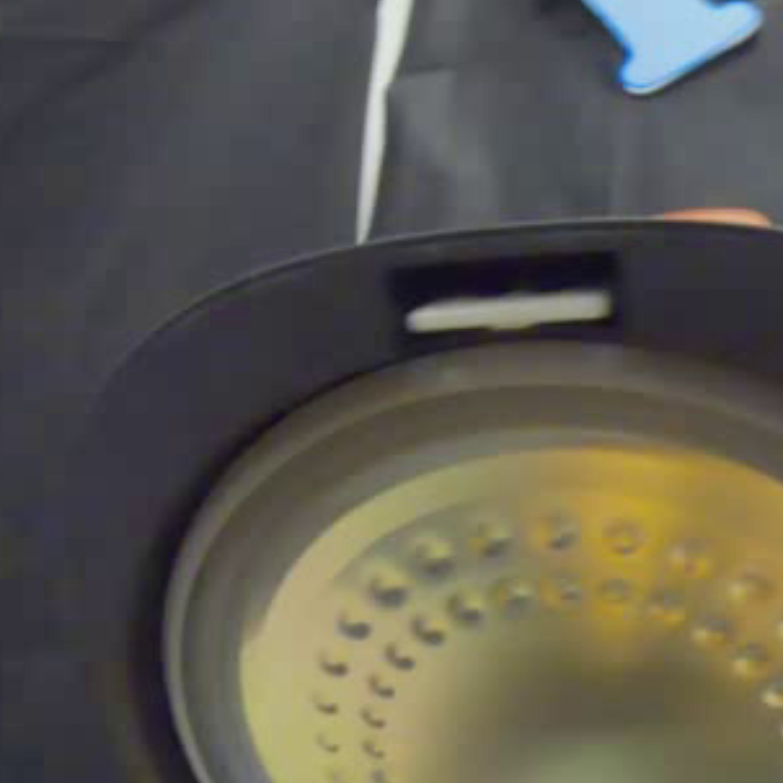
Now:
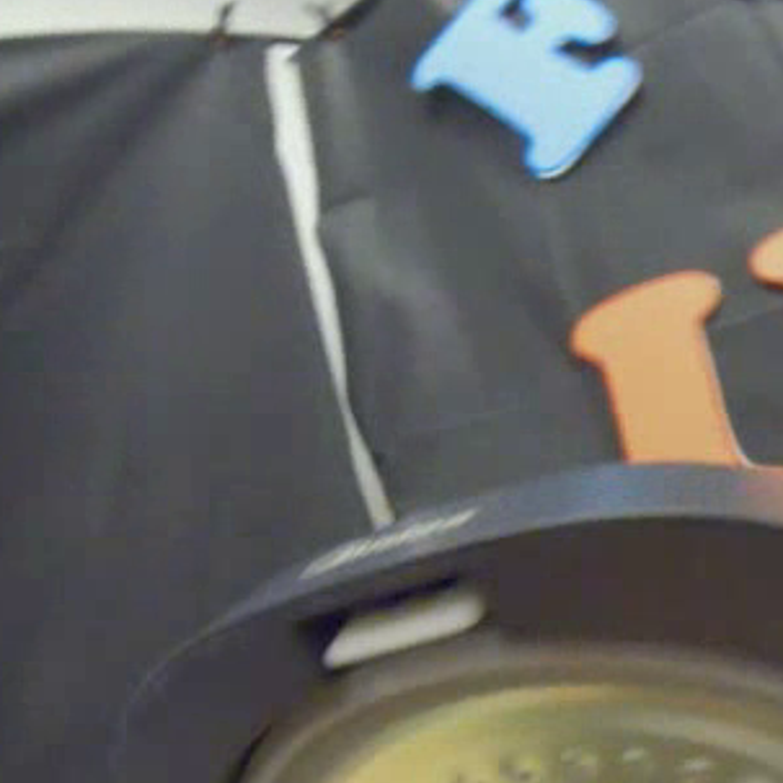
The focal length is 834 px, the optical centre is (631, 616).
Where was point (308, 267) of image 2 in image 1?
[368, 120]
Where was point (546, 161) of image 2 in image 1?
[639, 78]
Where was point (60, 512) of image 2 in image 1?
[43, 304]
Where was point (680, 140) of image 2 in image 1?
[779, 91]
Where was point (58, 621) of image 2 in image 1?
[4, 413]
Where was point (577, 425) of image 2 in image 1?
hidden
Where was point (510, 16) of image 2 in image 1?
out of view
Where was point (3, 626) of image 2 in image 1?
out of view
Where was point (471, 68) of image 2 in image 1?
out of view
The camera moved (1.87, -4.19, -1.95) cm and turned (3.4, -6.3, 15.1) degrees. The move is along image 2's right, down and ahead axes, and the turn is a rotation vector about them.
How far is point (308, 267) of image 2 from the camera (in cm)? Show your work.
Match in image 1: (368, 120)
Lens distortion: too large to triangulate
Depth by eye ≈ 93.4 cm
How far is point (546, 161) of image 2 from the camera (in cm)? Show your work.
Match in image 1: (639, 78)
Lens distortion: too large to triangulate
Depth by eye ≈ 74.6 cm
